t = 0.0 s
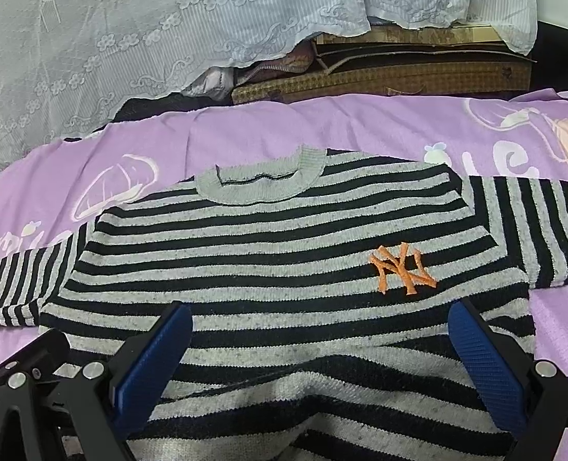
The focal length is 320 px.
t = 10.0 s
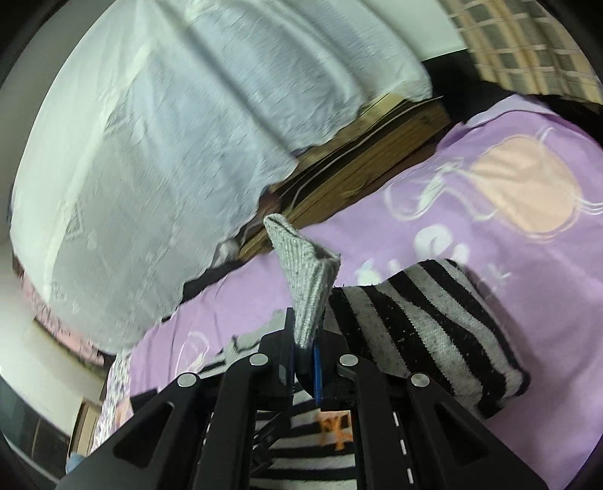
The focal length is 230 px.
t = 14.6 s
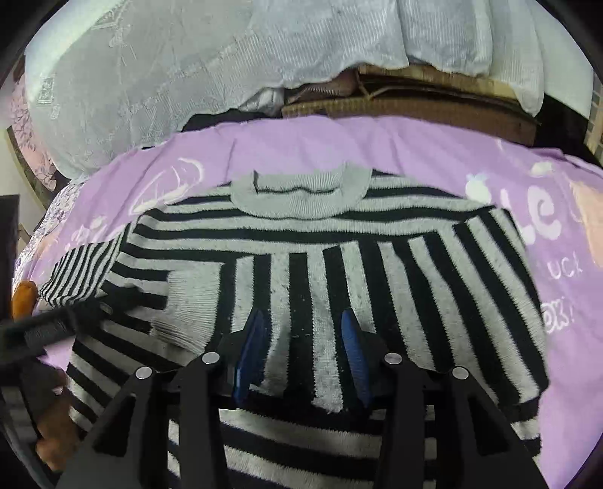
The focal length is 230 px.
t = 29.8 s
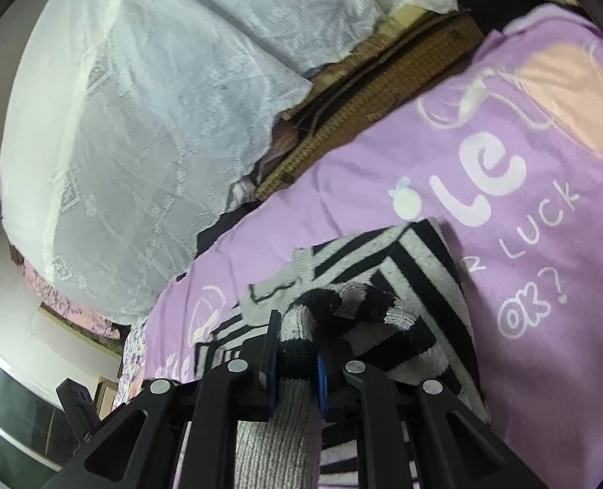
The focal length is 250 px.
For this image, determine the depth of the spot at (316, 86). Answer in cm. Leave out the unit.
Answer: 45.3
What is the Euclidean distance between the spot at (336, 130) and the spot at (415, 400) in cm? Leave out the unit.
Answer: 53.5
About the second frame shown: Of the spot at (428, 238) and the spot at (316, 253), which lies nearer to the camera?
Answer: spot at (316, 253)
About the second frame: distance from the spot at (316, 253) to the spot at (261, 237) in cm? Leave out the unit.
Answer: 54.7
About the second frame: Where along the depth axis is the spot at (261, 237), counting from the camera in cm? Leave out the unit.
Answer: 62.0
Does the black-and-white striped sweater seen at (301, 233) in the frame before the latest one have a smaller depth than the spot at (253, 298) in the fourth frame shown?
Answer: Yes.
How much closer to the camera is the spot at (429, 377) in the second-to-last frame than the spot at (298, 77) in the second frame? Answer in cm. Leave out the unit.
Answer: 34.0
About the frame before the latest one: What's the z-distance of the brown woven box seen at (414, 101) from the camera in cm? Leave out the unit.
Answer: 39.1
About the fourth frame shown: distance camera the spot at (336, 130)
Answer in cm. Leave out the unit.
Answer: 50.7
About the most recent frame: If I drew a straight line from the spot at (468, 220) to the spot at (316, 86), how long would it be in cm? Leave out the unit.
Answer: 42.9
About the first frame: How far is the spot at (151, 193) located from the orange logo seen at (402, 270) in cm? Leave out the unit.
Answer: 33.2
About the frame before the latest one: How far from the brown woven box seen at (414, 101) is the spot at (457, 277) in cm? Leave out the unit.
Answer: 46.5
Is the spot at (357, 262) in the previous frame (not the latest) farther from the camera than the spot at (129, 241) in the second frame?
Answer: No.
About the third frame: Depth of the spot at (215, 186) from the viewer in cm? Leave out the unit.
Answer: 28.6
